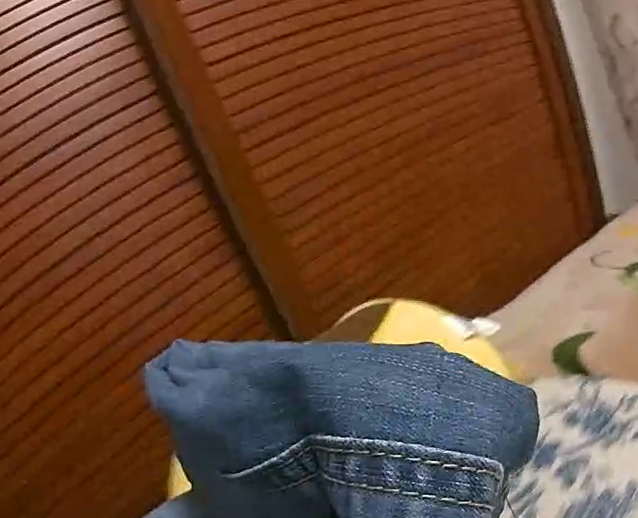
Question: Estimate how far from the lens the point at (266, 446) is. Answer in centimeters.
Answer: 10.9 cm

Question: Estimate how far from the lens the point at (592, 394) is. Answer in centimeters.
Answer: 25.6 cm

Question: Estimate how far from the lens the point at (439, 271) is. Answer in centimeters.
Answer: 83.9 cm

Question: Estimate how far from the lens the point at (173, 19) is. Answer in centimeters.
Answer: 58.6 cm

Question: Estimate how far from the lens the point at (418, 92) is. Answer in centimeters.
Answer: 78.9 cm

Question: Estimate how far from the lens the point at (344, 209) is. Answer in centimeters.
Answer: 73.9 cm

